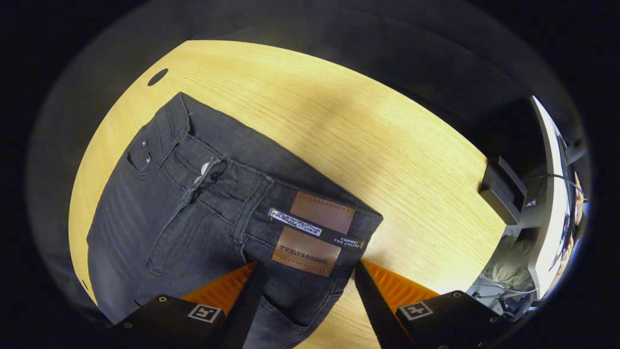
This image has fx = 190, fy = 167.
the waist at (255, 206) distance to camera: 5.7 in
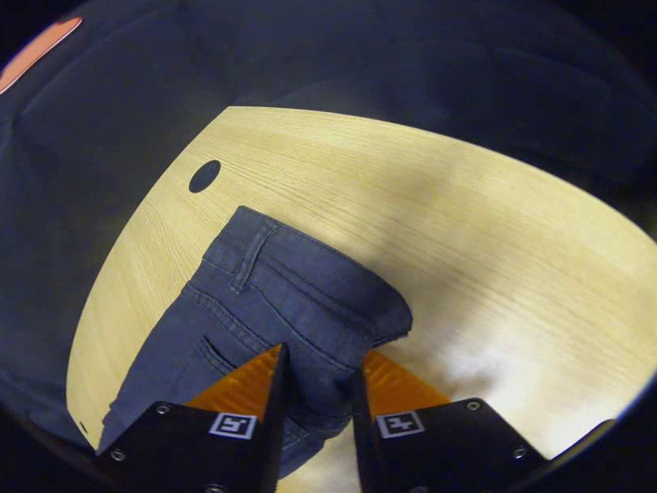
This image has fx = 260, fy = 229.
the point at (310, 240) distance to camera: 7.0 in
